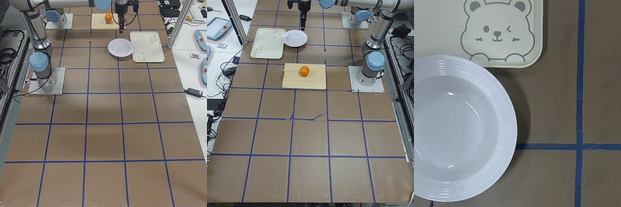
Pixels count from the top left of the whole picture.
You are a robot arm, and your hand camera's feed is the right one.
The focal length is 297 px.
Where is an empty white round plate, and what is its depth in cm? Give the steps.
Pixel: (445, 127)
Endpoints: (444, 56), (444, 201)
Size in pixels = 201 − 56 = 145 px
True size ≈ 22.1 cm
Distance = focal length × true size / size in pixels = 297 × 22.1 / 145 = 45.3 cm
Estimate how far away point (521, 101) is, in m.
0.475
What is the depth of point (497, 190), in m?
0.490
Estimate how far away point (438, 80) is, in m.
0.452
